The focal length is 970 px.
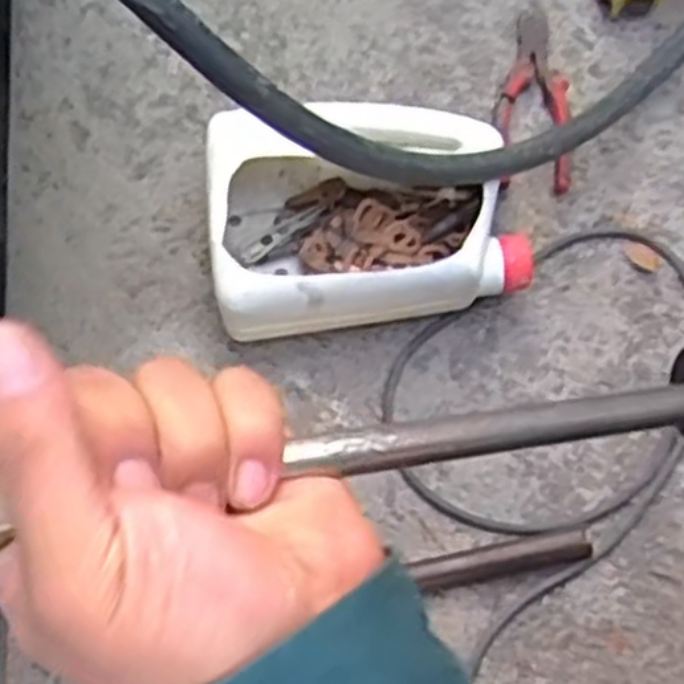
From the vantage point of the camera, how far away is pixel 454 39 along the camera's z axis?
2.719 ft

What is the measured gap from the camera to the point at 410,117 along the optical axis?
0.737 meters

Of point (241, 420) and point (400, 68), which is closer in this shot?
point (241, 420)

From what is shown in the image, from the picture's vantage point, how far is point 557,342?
2.438 feet

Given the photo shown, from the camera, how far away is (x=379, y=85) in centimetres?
81.9

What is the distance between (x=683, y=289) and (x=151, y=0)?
0.465 metres

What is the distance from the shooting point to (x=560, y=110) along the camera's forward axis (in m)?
0.792

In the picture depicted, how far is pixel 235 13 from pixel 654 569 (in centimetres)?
56.3

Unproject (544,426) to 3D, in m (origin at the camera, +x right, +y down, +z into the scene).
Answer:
(0.063, 0.026, 0.306)

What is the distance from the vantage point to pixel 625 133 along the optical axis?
79.4cm

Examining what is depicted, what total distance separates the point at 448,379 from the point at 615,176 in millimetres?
221

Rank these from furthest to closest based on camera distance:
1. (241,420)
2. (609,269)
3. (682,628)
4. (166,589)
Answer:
1. (609,269)
2. (682,628)
3. (241,420)
4. (166,589)

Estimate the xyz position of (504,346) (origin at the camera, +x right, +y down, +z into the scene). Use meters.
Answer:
(0.125, 0.003, 0.747)

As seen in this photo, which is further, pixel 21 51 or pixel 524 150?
pixel 21 51

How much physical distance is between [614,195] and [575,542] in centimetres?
28.2

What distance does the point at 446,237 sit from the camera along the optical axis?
0.746m

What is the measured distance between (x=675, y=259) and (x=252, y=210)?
1.109ft

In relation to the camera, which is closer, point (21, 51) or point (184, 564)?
point (184, 564)

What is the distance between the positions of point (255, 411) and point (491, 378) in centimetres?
48.5

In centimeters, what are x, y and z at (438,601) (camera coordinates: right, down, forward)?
(6.8, 18.3, 69.3)

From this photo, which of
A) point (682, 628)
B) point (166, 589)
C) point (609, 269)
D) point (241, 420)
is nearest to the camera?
point (166, 589)

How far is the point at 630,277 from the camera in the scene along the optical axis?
75.7 cm

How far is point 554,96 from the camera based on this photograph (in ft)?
2.610
